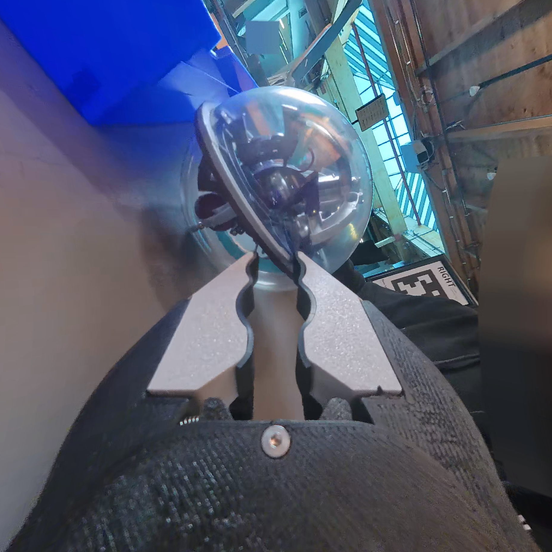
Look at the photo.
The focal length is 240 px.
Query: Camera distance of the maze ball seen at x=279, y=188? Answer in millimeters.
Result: 142 millimeters.
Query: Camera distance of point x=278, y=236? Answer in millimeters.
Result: 135 millimeters.
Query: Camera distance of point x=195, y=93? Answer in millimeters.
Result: 215 millimeters.
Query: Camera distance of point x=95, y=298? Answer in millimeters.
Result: 117 millimeters.
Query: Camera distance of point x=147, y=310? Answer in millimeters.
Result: 140 millimeters.
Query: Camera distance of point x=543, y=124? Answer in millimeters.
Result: 2585 millimeters.
